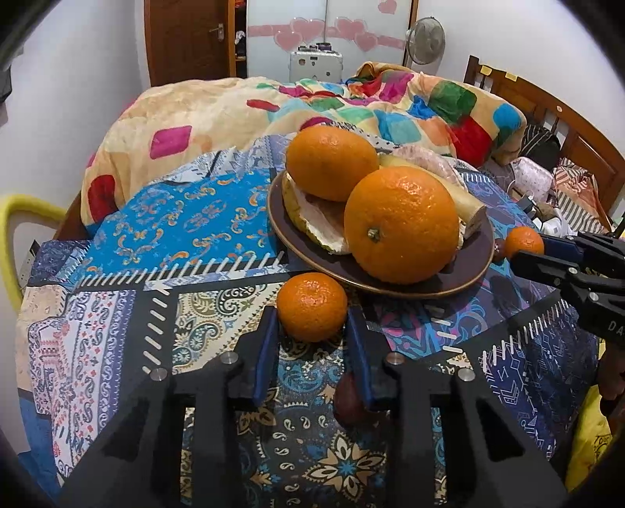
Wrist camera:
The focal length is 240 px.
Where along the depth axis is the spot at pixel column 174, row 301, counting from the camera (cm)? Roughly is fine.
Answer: 14 centimeters
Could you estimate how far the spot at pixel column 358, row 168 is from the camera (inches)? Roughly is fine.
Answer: 5 inches
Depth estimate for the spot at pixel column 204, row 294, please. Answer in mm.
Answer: 146 millimeters
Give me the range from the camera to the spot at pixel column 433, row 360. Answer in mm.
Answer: 117 millimeters
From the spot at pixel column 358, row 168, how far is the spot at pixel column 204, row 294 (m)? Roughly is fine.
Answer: 0.13 meters
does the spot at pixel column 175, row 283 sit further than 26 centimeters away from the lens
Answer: nope
